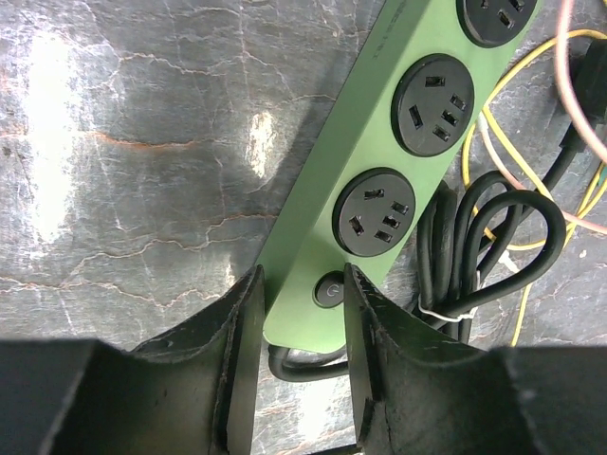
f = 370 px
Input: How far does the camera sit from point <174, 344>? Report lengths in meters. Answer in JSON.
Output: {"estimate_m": 0.074}
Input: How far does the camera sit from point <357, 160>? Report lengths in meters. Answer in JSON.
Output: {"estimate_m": 0.133}
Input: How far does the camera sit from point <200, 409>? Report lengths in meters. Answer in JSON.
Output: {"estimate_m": 0.060}
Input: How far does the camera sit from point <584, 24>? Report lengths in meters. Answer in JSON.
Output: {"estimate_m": 0.188}
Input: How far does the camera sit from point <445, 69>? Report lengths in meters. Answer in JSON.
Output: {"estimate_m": 0.130}
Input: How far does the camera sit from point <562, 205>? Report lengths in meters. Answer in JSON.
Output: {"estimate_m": 0.239}
